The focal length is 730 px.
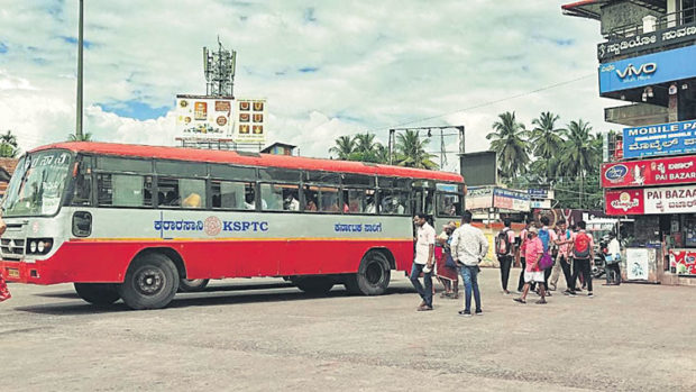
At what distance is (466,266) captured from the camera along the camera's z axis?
12602 millimetres

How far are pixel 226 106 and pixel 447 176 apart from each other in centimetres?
3873

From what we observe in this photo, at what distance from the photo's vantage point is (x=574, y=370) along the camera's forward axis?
740cm

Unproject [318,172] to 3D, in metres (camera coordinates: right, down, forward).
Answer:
(-0.65, -0.51, 15.73)

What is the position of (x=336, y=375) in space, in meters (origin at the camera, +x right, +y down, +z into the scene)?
(-0.11, 1.73, 6.98)

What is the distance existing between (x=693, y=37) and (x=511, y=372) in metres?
21.8

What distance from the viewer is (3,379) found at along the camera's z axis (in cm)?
677

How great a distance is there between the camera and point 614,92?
27875mm

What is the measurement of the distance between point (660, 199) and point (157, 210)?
18.0 metres

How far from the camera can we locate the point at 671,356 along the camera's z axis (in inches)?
327

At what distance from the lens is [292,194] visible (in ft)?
50.1

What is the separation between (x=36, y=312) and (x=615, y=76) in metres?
22.2

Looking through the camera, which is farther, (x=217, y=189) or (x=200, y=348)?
(x=217, y=189)

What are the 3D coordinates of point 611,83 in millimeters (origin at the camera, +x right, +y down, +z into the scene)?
(9894, -4219, 27266)

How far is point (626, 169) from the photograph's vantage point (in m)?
25.3

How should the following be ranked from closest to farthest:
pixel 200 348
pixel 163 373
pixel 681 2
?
1. pixel 163 373
2. pixel 200 348
3. pixel 681 2

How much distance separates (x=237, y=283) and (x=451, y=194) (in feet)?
22.4

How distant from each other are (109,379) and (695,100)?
1019 inches

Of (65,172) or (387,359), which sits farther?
(65,172)

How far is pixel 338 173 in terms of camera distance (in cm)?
1612

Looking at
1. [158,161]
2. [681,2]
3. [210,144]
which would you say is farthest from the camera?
[210,144]

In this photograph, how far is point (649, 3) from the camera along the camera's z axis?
2942 cm

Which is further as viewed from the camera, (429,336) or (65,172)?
(65,172)
